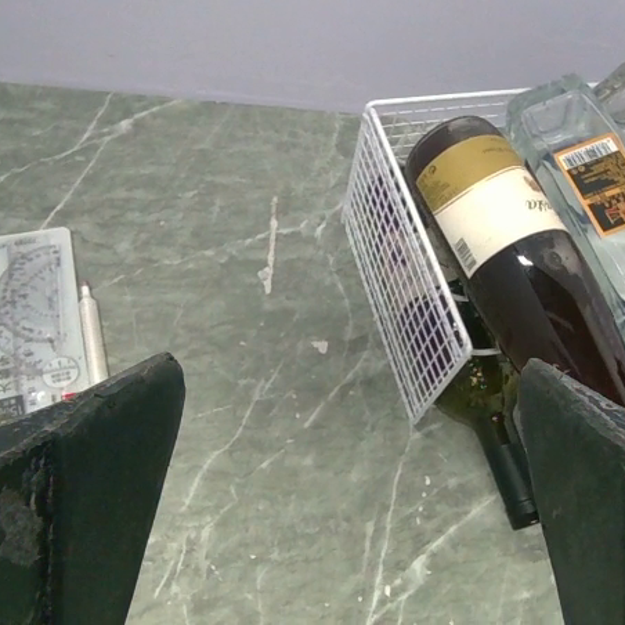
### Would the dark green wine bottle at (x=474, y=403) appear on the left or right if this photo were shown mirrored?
left

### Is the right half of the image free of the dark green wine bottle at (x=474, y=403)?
no

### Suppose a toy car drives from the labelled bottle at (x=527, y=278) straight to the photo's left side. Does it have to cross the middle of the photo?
yes

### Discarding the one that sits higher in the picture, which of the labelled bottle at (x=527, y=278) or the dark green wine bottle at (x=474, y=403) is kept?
the dark green wine bottle

